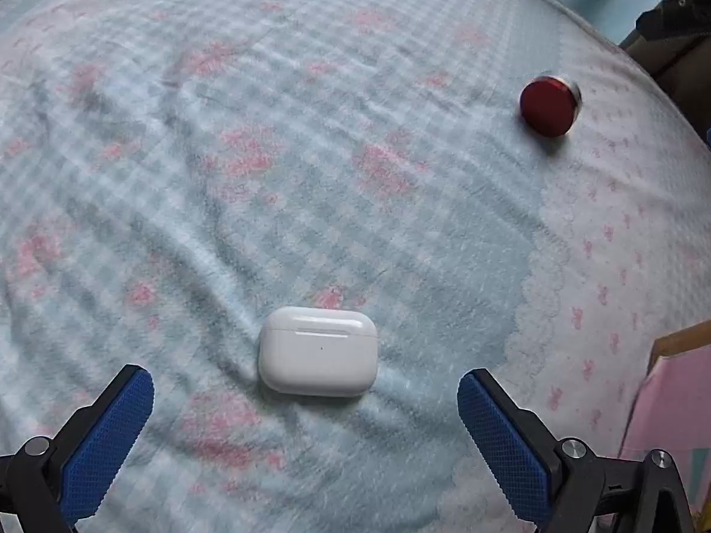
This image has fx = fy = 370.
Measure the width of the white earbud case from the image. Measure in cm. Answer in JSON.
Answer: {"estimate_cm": 6}
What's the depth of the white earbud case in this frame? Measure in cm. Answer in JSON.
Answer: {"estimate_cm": 18}
